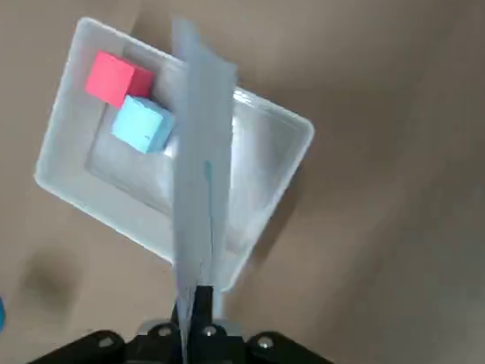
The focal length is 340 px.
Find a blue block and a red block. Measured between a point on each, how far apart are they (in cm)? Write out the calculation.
Blue block: at (142, 124), depth ~ 47.1 cm
Red block: at (115, 78), depth ~ 46.7 cm
Offset across the image ~ 7.3 cm
Depth offset = 47.1 - 46.7 = 0.4 cm
Straight-line distance = sqrt(offset across the image**2 + depth offset**2) = sqrt(7.3**2 + 0.4**2) = 7.3 cm
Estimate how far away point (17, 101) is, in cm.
58.8
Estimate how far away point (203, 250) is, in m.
0.142
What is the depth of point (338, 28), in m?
0.438
